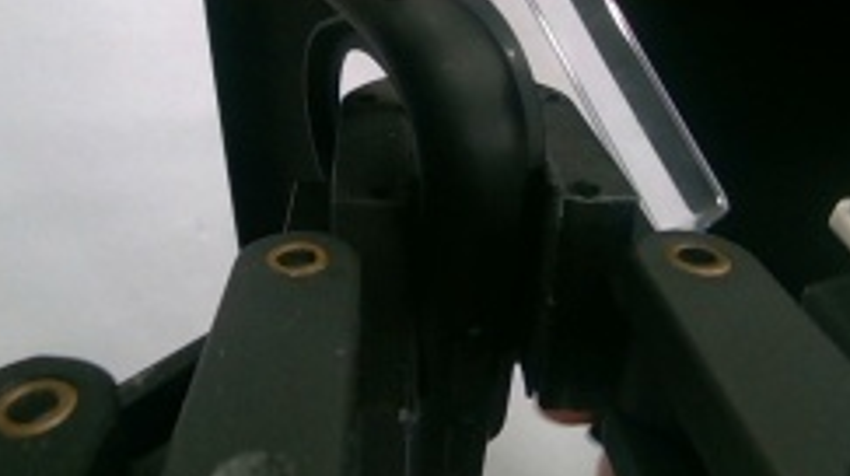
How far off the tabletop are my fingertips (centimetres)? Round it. 15
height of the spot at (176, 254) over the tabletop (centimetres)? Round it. 0
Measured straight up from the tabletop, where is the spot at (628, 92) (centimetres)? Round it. 6
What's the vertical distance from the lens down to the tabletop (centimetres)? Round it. 22
